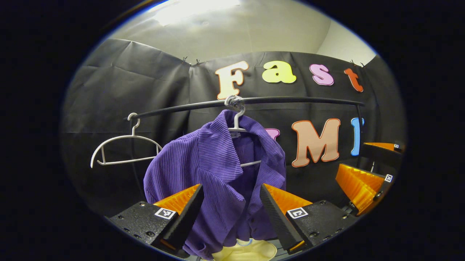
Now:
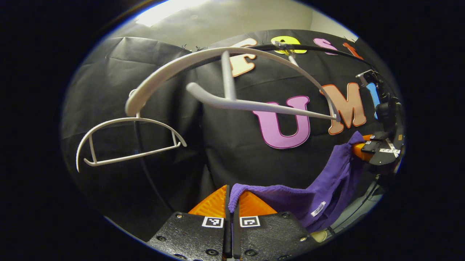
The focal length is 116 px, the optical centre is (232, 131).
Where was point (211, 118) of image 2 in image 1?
hidden
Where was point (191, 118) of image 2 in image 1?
[176, 132]
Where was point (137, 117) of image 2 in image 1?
[132, 135]
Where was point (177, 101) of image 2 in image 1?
[167, 115]
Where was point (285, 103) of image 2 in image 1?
hidden
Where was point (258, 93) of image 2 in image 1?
hidden
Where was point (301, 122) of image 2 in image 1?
hidden
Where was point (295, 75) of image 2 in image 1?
[272, 108]
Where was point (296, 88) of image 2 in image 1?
[270, 120]
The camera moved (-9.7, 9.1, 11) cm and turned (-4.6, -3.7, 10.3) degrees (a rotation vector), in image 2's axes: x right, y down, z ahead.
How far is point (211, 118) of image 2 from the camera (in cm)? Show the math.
In image 1: hidden, so can't triangulate
Depth ≈ 70.7 cm
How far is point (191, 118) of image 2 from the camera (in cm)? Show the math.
In image 1: (176, 132)
Lens distortion: too large to triangulate
Depth ≈ 63.1 cm
